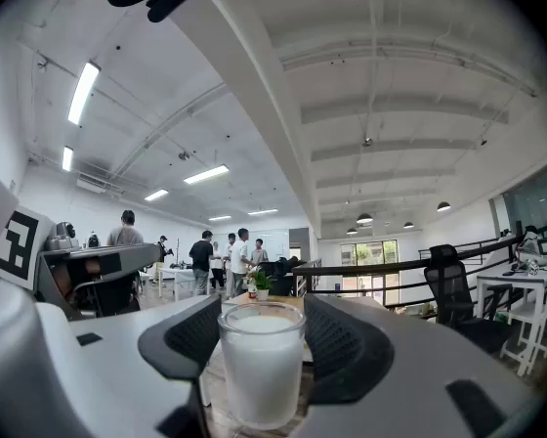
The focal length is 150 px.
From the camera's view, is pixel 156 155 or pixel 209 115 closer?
pixel 209 115

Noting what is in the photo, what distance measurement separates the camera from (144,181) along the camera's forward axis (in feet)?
13.645

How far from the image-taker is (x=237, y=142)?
318.8 centimetres

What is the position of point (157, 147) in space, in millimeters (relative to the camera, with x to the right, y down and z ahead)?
(-2821, -1818, 2865)

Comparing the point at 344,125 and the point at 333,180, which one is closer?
the point at 344,125

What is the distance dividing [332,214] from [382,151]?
13.370 feet

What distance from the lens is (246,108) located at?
0.936m

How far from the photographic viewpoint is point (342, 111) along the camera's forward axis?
2276mm

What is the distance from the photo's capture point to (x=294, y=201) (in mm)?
6639

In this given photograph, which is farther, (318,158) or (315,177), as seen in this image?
(315,177)

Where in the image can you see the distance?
(223, 260)

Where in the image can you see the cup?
(261, 367)

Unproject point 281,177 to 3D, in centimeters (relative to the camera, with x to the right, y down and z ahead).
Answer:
(28.4, -137.8, 485.0)

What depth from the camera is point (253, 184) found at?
5228 millimetres

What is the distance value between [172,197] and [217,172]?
403.6cm

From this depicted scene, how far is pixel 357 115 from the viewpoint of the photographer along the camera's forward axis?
2.522 metres

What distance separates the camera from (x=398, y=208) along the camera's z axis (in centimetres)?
619.7

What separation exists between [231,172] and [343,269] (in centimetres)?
412.1

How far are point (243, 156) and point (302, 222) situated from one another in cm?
375.5
